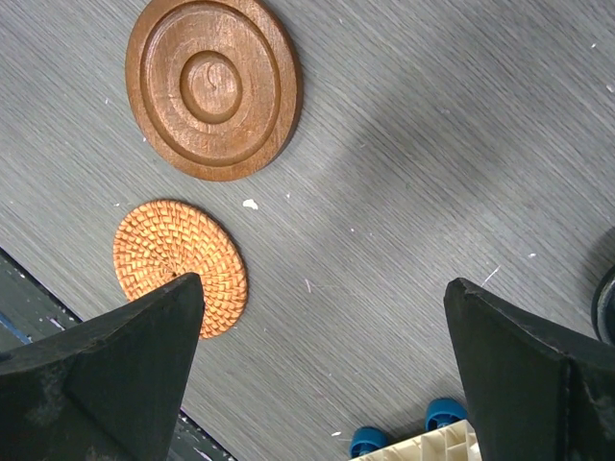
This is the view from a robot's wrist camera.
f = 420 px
1. The ringed coaster at pixel <209, 66> sits on which side of the fingers, left or right? Answer in a sentence.
I'm going with left.
2. Relative to the hand, does the woven orange-brown coaster at pixel <170, 242> fall on the left or right? Answer in a sentence.
I'm going with left.
3. What advance is still needed to bring the fingertips level with the ringed coaster at pixel <209, 66>? Tell me briefly.
5.8 inches ahead.
4. How far ahead of the fingertips, in the direction they point, is the woven orange-brown coaster at pixel <170, 242>? Tell me briefly.
4.0 inches or so.
